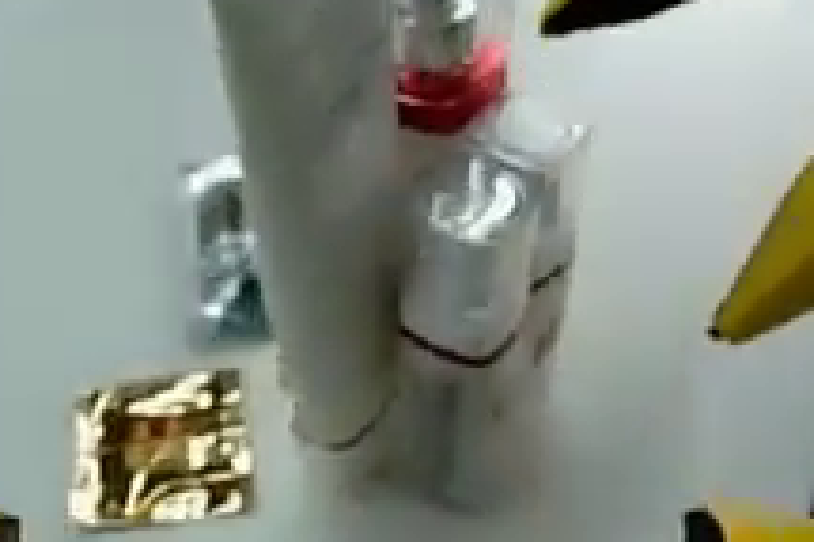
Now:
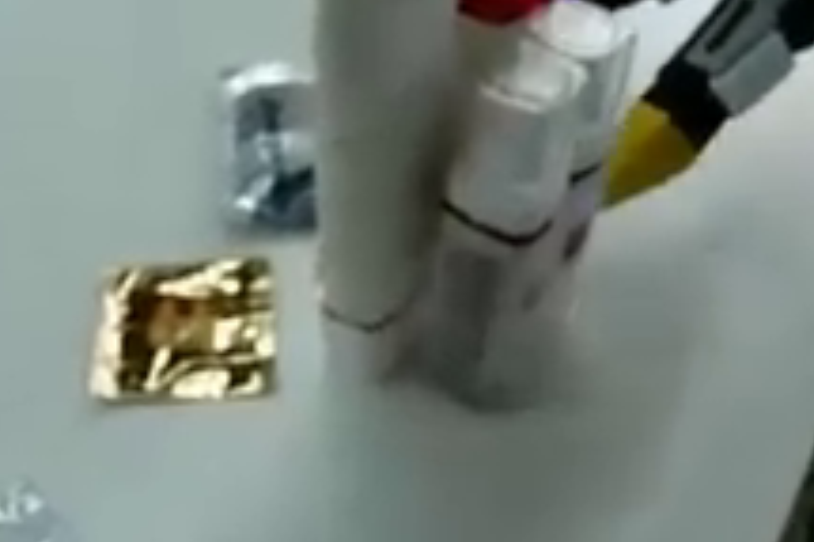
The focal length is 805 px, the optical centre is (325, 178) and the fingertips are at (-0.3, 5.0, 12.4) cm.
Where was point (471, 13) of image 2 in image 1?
[414, 125]
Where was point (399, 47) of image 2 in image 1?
[337, 172]
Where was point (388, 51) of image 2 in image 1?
[325, 177]
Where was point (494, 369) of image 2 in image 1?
[468, 478]
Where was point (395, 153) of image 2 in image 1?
[347, 274]
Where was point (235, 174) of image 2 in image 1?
[200, 279]
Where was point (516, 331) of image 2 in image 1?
[488, 441]
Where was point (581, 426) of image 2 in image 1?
[563, 522]
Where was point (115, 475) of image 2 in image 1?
out of view
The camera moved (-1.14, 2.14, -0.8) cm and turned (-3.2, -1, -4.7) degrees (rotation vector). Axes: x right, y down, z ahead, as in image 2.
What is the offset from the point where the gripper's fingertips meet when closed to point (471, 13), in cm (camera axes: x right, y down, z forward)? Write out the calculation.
In image 1: (414, 125)
Lens distortion: small
Corrected for the turn = (414, 125) rotated by (3.2, 1, 4.7) degrees = (435, 88)
Disparity in y = 88 - 13 = 75 px
Pixels from centre = 88 - 178 = -90 px
Depth = (focal length * move down - pixels from centre * move ahead) / disparity = (805 * 2.14 - (-90) * (-0.8)) / 75 = (1722.7 - 72) / 75 = 1650.7 / 75 = 22.0 cm
Right of the camera = (x - centre x) * depth / focal length = (471 - 325) * 22.0 / 805 = 4.0 cm
Down from the camera = (y - centre y) * depth / focal length = (13 - 178) * 22.0 / 805 = -4.5 cm
From the fingertips = (right, down, depth) - fingertips = (4.0, -4.5, 22.0) - (-0.3, 5.0, 12.4) = (4.3, -9.5, 9.6) cm
If I closed now, would that point be between the fingertips? no
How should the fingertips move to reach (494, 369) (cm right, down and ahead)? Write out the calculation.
In image 1: (468, 478)
Lens distortion: too large to triangulate
Depth by eye ~ 24.8 cm
Right of the camera ~ 5.4 cm
Down from the camera ~ 6.1 cm
From the fingertips = (right, down, depth) - fingertips = (5.4, 6.1, 24.8) - (-0.3, 5.0, 12.4) = (5.7, 1.1, 12.4) cm
If I closed now, would that point be between the fingertips? no
